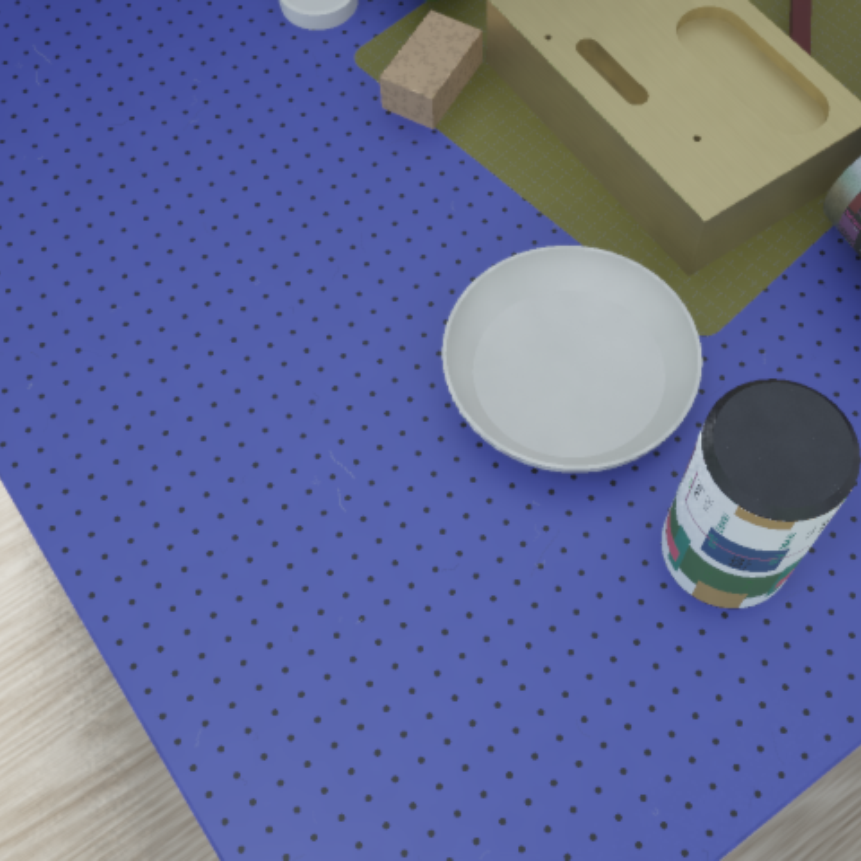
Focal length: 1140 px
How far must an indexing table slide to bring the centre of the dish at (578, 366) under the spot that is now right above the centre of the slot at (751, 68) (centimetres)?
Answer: 20.5
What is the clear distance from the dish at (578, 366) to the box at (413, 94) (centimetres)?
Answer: 12.1
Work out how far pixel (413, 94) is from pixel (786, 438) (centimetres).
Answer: 33.9
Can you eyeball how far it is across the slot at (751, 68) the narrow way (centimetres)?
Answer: 4.3
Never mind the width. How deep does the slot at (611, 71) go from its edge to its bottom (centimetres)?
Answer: 1.6
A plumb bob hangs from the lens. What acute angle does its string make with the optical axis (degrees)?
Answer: 27
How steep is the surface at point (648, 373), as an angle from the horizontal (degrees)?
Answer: 0
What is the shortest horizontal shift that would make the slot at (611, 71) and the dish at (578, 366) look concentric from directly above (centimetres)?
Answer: 17.4
